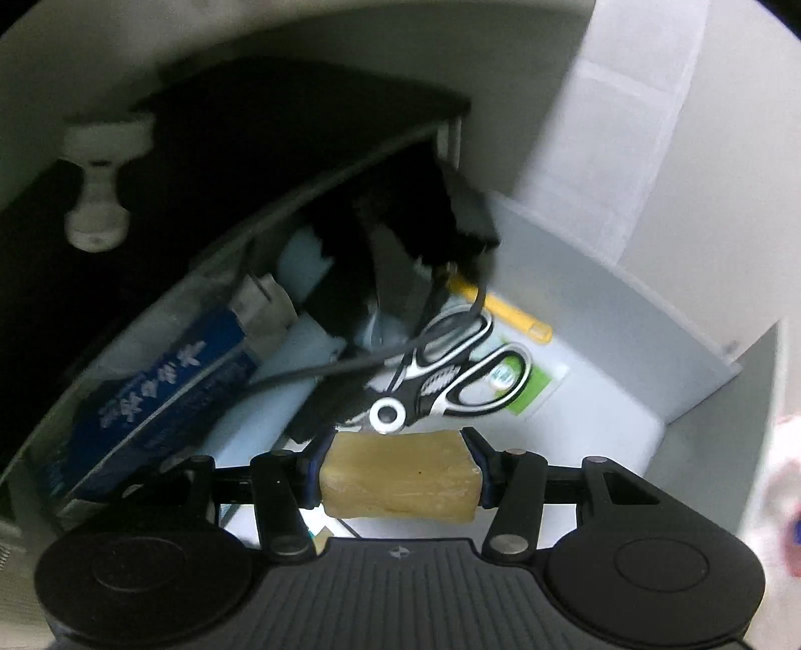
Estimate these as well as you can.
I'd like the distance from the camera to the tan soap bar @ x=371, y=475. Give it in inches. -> Around 4.0 in.
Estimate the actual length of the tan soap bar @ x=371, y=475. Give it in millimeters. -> It comes to about 46 mm.
